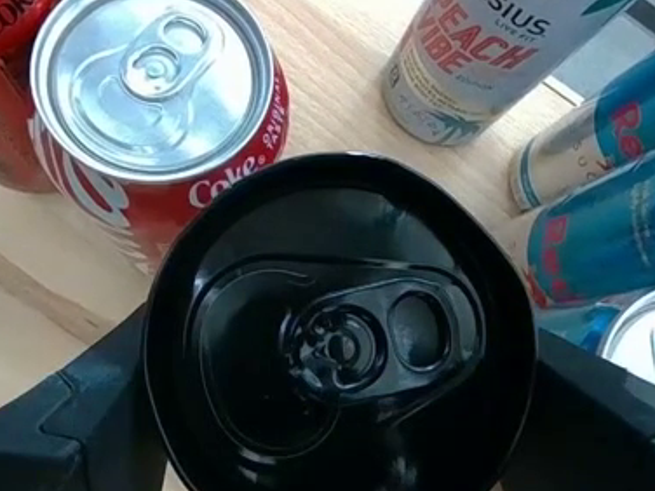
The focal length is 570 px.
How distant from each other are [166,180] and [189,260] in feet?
0.156

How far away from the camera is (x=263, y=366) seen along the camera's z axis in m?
0.079

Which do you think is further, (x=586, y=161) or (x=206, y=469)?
(x=586, y=161)

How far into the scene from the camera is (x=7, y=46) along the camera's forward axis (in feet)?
0.444

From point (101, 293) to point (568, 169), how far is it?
0.217 meters

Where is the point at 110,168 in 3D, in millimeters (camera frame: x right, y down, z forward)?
(-47, -17, 119)

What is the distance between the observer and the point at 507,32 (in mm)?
185

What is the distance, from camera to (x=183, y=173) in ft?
0.400

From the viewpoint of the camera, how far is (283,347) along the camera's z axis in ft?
0.262

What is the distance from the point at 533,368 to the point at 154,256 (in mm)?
116

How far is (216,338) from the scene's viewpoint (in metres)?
0.079

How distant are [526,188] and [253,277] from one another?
0.210 m

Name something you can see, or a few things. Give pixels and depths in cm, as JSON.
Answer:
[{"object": "black-topped can", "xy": [340, 345], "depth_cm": 7.9}]

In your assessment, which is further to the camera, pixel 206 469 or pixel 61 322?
pixel 61 322

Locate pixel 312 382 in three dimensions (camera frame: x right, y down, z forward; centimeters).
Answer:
(-0.2, 1.9, 7.8)

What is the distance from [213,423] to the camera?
0.078m

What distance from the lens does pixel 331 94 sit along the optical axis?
27.1cm

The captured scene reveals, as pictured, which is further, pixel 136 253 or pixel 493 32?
pixel 493 32
